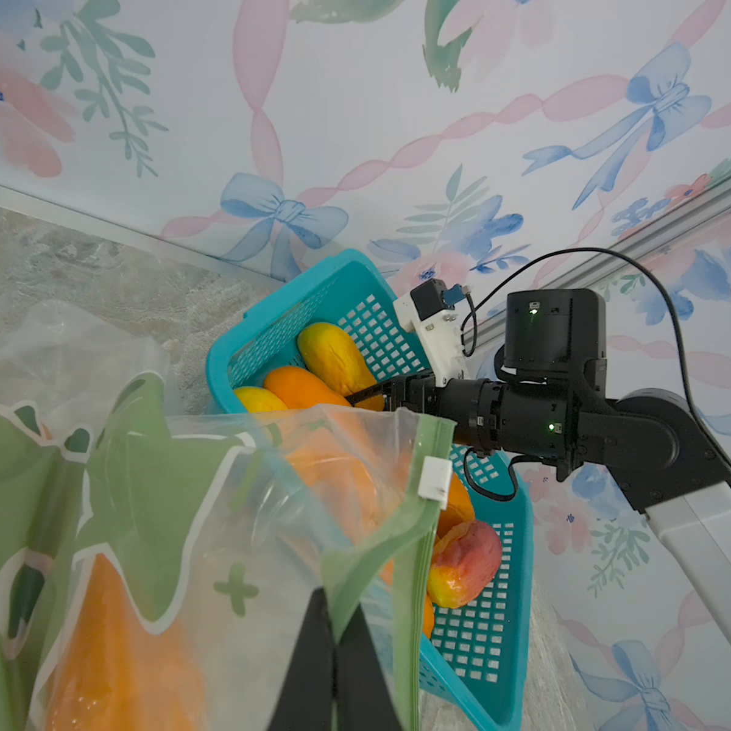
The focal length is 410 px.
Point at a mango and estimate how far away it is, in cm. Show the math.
Pixel: (468, 552)
Edge pixels: (457, 606), (473, 521)
Size in the image = √((473 - 457)² + (606 - 521)²) = 86 px
Real size ≈ 7.6 cm
Distance = focal length · real size / size in the image = 410 · 7.6 / 86 = 36.2 cm
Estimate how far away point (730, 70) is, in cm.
41.3
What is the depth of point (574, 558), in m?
0.673
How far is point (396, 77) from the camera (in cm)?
33.5
